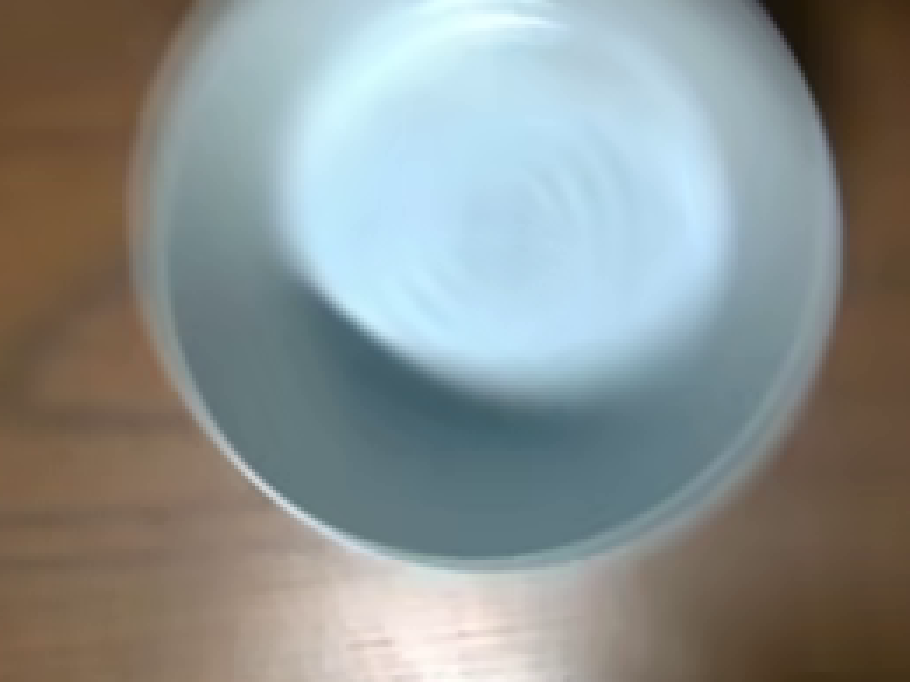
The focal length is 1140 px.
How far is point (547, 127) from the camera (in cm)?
23.3
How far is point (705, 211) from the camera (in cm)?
22.9
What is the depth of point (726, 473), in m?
0.230
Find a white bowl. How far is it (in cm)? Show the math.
Position in the image: (491, 218)
Edges: (134, 215), (838, 215)
Apparent size = 838 − 134 = 704 px
Physical size ≈ 14.8 cm
Distance = focal length × physical size / apparent size = 1140 × 14.8 / 704 = 24.0 cm
